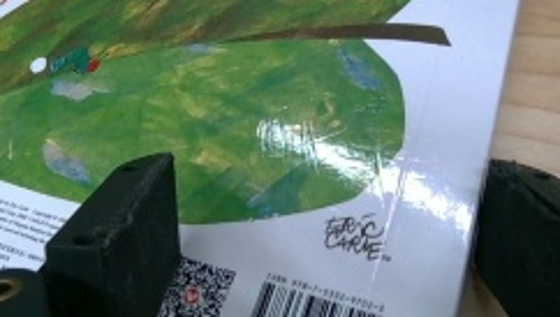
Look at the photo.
closer one (the surface at <84, 21>, the surface at <505, 3>): surface at <505, 3>
sensor-to-surface at <42, 45> distance (metres): 0.158
distance from the surface at <503, 107> to the surface at <42, 45> (metres): 0.135
